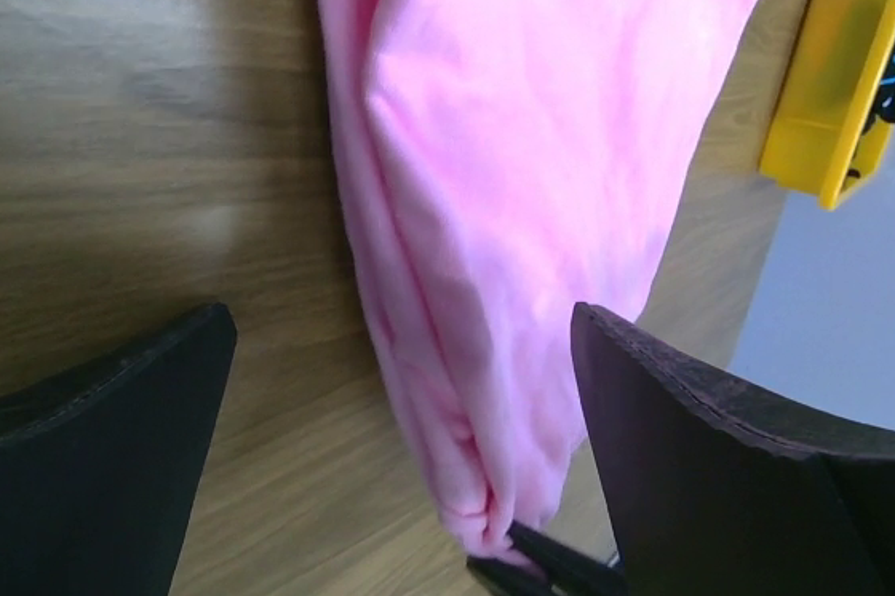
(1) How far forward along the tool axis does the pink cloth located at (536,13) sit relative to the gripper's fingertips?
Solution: 71 mm.
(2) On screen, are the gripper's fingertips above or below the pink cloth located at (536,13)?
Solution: Below.
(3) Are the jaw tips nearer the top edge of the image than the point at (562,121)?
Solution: No.
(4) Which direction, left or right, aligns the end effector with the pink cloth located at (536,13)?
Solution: Right.
